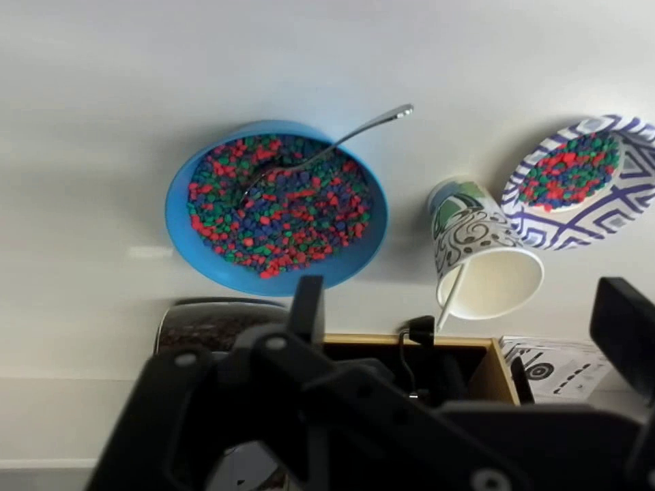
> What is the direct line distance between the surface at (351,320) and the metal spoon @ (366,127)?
26.7 cm.
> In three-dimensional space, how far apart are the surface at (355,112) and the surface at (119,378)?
46.9 cm.
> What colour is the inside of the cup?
The inside of the cup is a creamy white.
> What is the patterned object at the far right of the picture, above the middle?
It is a patterned bowl holding some small coloured pieces.
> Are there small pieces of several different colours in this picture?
Yes, there are.
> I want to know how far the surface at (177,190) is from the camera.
38.8 cm.
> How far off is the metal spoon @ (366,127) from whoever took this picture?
40.3 cm.
